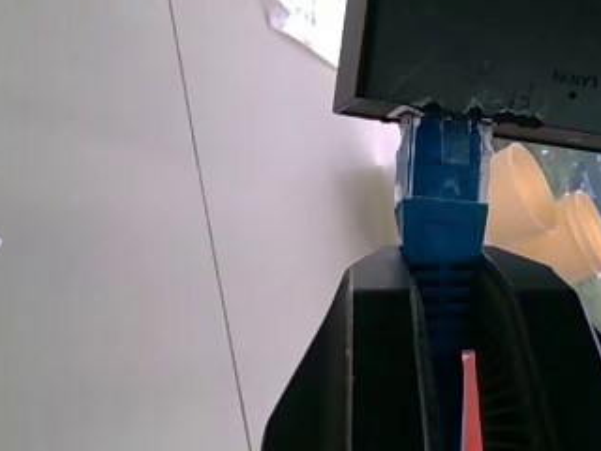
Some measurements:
Measured from the camera, pixel (485, 158) is ten centimetres away.
In this image, the depth of pixel (367, 277) is roughly nine centimetres.
From the viewpoint, pixel (481, 102) is farther than pixel (547, 448) by approximately three centimetres.
Taking depth into account, pixel (547, 448) and pixel (485, 158) are four centimetres apart.
